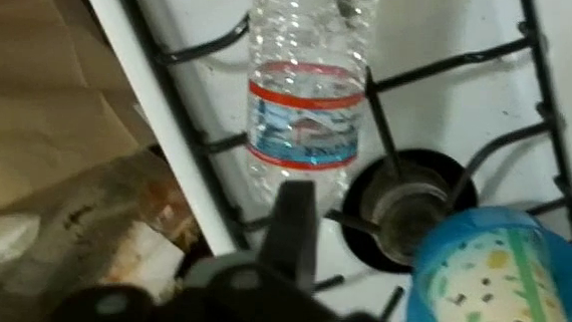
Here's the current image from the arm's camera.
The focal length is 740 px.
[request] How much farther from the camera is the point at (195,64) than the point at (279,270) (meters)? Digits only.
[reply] 0.344
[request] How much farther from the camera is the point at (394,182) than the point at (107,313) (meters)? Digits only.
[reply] 0.396
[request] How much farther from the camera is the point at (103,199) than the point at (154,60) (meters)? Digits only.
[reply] 0.247
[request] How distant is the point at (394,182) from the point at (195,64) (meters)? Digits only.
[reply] 0.156
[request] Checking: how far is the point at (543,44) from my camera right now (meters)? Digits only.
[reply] 0.452
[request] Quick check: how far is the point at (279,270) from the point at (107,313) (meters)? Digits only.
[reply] 0.029
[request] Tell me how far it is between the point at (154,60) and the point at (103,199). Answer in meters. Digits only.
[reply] 0.277
